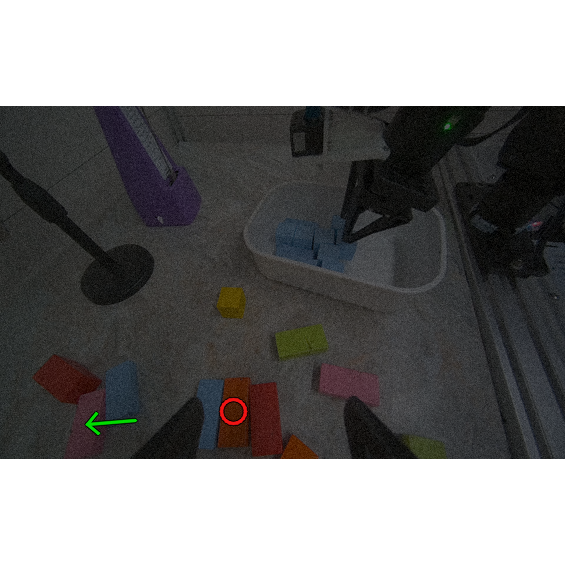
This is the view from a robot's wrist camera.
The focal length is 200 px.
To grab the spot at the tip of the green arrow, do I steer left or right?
left

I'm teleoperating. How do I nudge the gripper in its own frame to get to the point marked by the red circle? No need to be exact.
left 2 in, then down 4 in, then forward 3 in

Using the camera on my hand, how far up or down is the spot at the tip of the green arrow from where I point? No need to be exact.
down 5 in

